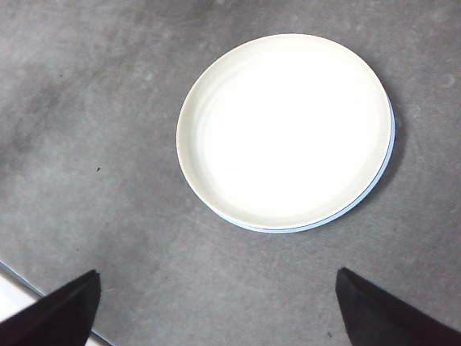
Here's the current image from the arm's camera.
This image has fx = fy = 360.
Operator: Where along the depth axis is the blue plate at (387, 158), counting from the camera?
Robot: Its depth is about 31.7 cm.
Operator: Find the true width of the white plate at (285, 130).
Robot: Somewhere near 20.4 cm.
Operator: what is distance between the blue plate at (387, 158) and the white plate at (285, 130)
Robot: About 10.4 cm, straight-line.
